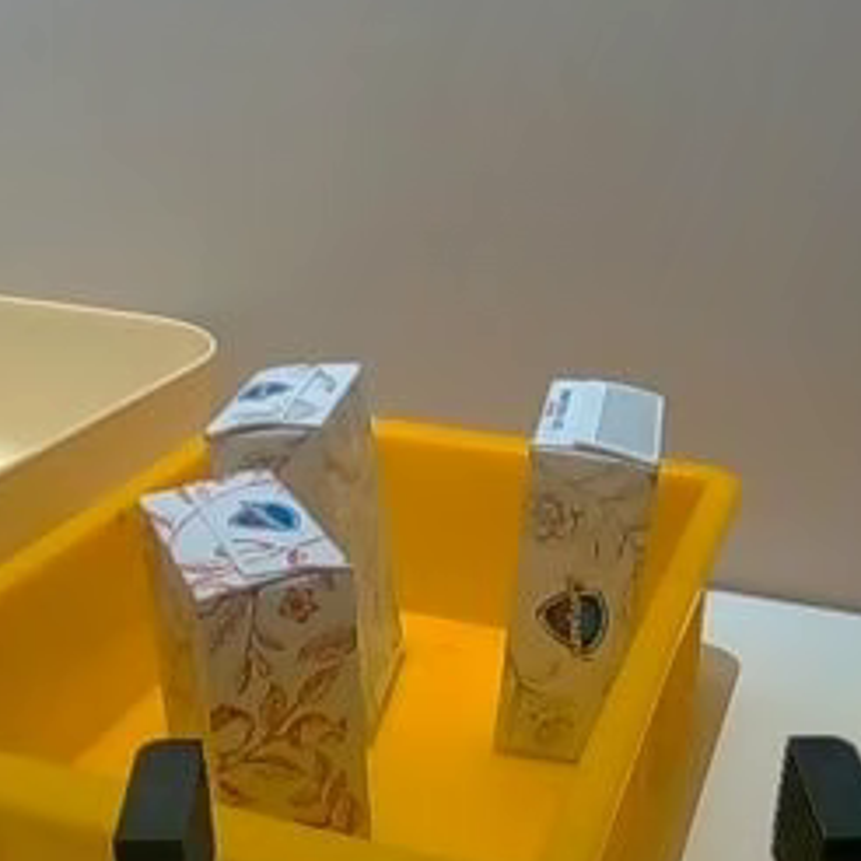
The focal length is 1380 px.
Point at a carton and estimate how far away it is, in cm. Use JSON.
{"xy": [596, 446], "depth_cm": 37.1}
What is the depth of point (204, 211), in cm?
56.0
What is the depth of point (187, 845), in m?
0.159
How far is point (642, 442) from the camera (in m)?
0.379
